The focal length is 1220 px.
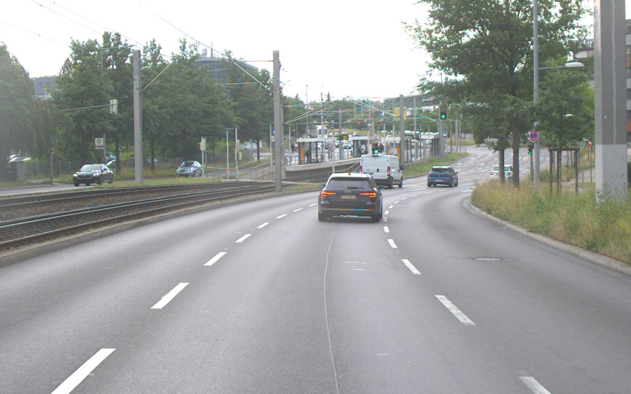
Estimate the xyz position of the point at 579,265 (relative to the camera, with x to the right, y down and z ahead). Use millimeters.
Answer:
(4354, 1123, 20197)

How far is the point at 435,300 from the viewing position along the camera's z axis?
1468 cm

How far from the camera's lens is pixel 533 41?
150ft

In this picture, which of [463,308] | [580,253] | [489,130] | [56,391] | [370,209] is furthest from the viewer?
[489,130]

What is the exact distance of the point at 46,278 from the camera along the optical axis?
16510 mm

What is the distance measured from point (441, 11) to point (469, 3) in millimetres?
1571

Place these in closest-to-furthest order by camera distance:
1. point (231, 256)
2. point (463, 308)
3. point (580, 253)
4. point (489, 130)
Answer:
point (463, 308)
point (231, 256)
point (580, 253)
point (489, 130)

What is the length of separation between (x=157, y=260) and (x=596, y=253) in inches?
302

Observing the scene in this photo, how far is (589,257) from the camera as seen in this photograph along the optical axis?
21923mm

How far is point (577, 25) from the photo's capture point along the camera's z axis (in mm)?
46320

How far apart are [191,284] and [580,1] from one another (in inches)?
1408

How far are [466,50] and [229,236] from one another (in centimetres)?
2245

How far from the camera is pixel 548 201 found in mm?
30698

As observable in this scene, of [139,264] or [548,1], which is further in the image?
[548,1]

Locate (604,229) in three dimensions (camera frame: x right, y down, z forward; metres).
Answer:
(5.40, 0.59, 22.79)

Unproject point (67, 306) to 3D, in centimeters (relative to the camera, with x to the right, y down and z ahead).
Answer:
(-275, 121, 1359)

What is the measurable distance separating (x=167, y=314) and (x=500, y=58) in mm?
39081

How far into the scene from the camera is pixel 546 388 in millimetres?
8865

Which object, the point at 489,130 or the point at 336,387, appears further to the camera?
the point at 489,130

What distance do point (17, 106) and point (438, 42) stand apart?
37.6 m

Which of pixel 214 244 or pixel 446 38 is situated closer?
pixel 214 244

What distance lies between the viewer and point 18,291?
1475 cm

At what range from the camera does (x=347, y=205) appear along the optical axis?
111ft
